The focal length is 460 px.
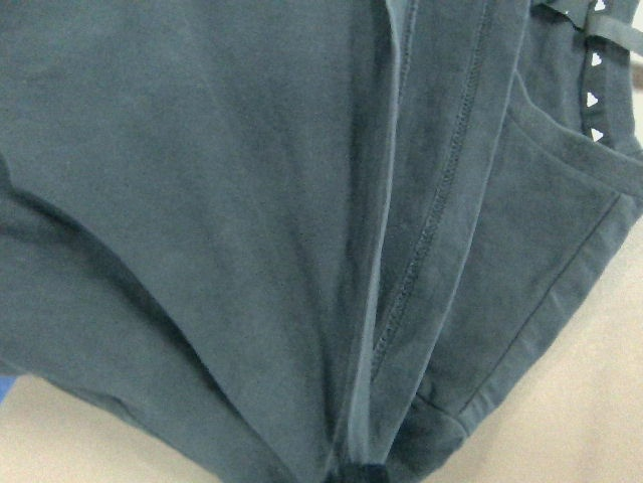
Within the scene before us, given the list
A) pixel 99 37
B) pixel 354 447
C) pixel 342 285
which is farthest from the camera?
pixel 99 37

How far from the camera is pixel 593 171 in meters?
0.22

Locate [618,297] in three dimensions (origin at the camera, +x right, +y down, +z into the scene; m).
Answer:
(0.134, 0.026, 0.210)

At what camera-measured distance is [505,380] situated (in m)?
0.19

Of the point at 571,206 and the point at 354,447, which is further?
the point at 571,206

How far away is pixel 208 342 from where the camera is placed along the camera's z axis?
178 millimetres

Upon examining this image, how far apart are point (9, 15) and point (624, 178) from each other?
0.951 feet

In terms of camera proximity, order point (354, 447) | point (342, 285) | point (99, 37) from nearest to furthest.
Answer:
point (354, 447)
point (342, 285)
point (99, 37)

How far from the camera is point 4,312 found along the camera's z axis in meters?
0.18

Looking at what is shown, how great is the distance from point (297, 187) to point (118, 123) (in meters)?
0.08

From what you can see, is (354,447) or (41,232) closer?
(354,447)

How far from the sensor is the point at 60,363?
6.91 inches

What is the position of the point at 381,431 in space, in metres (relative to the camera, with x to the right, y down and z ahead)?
(0.021, 0.069, 0.169)

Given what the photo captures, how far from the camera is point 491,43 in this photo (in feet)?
0.74

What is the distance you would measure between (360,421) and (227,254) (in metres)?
0.08

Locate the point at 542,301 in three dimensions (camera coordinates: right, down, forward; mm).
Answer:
(96, 27, 203)

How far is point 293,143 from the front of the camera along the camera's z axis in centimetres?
20.5

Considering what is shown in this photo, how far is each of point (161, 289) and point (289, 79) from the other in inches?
4.23

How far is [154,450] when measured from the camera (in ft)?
0.62

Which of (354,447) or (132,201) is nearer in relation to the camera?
(354,447)

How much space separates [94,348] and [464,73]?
0.20m

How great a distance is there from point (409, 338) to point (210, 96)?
0.13 meters

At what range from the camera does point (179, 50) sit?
0.682 ft
